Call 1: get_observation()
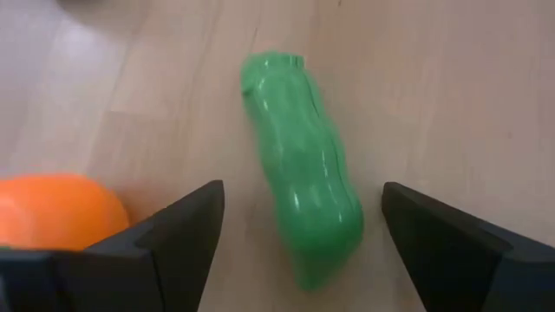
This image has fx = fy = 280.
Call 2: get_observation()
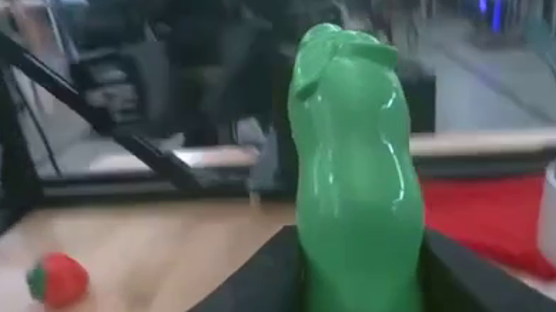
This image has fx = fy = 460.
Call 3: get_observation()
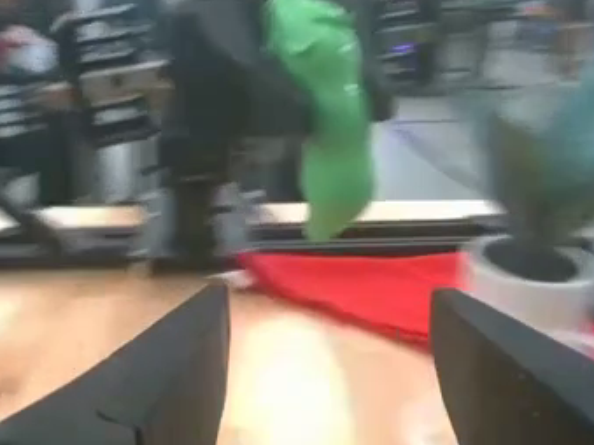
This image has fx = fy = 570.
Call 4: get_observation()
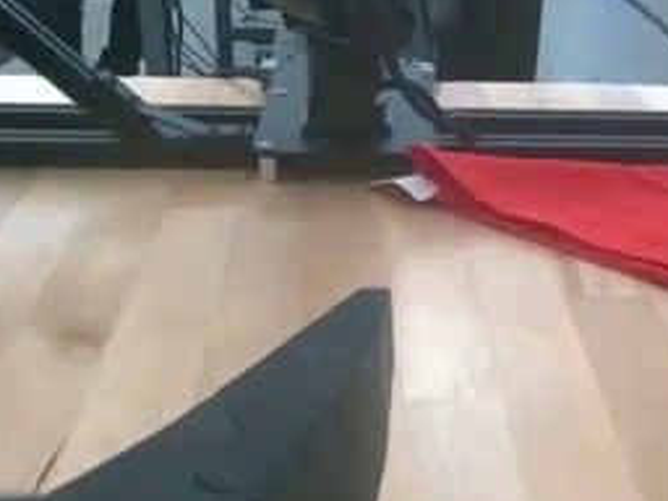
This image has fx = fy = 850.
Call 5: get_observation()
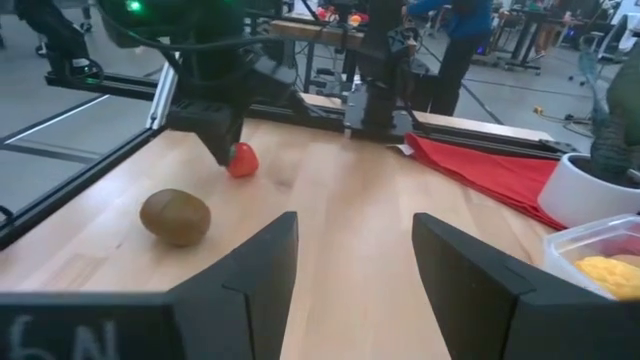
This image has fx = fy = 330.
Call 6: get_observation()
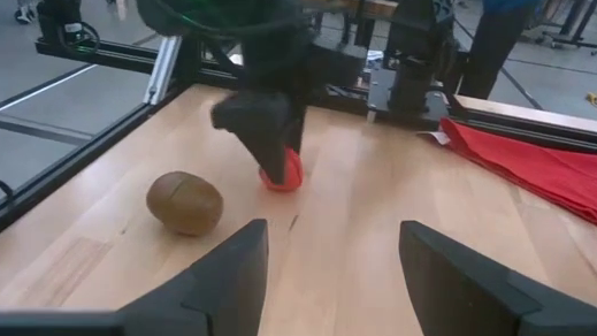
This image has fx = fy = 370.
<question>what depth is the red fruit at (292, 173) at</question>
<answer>39.2 centimeters</answer>
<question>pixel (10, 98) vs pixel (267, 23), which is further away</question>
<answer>pixel (10, 98)</answer>
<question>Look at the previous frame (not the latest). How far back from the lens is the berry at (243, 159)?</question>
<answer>42.7 centimeters</answer>
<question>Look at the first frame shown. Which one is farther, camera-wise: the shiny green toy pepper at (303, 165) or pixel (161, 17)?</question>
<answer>pixel (161, 17)</answer>
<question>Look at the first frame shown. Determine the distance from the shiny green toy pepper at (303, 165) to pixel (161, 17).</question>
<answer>11.7 centimeters</answer>
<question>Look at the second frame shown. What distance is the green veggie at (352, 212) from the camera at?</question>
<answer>8.9 centimeters</answer>
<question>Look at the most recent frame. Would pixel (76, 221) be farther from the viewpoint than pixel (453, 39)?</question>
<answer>no</answer>
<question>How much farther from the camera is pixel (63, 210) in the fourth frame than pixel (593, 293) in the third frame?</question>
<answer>12.5 centimeters</answer>
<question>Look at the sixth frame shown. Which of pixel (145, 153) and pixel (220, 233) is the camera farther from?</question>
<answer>pixel (145, 153)</answer>
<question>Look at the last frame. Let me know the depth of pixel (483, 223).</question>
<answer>39.9 centimeters</answer>
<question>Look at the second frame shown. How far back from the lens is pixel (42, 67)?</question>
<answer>56.2 centimeters</answer>
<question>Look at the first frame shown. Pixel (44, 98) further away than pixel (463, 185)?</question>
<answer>yes</answer>
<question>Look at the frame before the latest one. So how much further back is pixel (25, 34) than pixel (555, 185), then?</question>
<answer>295.6 centimeters</answer>
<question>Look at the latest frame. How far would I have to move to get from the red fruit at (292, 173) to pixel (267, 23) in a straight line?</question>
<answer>15.2 centimeters</answer>
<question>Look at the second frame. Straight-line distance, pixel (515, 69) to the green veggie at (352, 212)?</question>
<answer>434.1 centimeters</answer>
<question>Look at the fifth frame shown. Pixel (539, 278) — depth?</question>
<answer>6.3 centimeters</answer>
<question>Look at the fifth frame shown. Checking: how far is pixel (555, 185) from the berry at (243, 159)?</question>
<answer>42.0 centimeters</answer>
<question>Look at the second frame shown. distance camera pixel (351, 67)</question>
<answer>10.0 centimeters</answer>
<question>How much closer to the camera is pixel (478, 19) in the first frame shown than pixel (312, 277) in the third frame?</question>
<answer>43.8 centimeters</answer>
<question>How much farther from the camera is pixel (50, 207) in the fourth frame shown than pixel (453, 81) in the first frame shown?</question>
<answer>44.7 centimeters</answer>
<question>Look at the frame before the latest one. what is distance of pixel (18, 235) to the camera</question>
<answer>31.0 centimeters</answer>
